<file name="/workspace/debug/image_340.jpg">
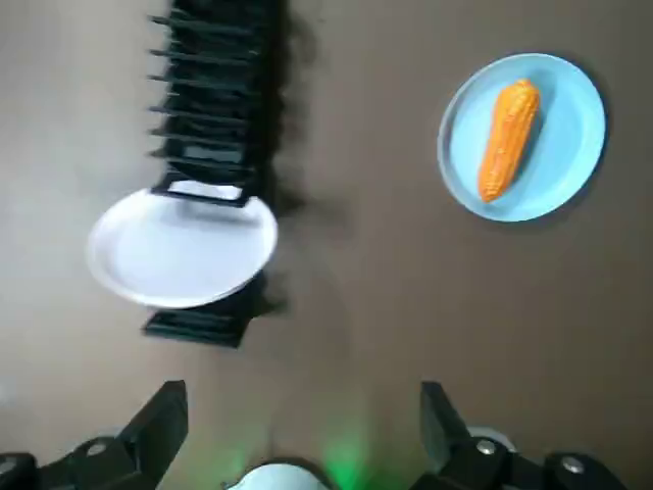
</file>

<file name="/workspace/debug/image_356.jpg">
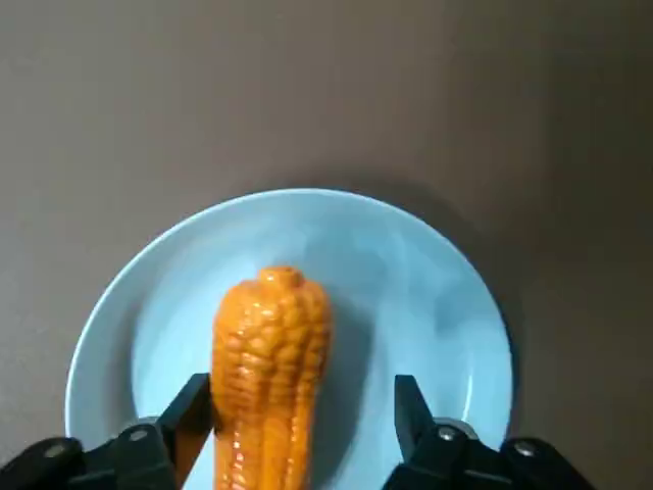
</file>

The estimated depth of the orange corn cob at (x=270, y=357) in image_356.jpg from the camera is 5 in.
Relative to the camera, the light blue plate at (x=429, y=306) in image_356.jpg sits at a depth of 7 in.
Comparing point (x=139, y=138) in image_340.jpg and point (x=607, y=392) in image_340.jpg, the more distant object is point (x=607, y=392) in image_340.jpg.
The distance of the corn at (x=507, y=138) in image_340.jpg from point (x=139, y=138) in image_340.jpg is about 17 in.
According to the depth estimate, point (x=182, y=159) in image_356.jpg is 6 in from the camera.
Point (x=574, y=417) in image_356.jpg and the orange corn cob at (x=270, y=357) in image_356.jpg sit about 7 in from each other.
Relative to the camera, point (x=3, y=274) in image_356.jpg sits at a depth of 6 in.
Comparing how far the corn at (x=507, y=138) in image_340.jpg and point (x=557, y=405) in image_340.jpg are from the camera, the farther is point (x=557, y=405) in image_340.jpg.
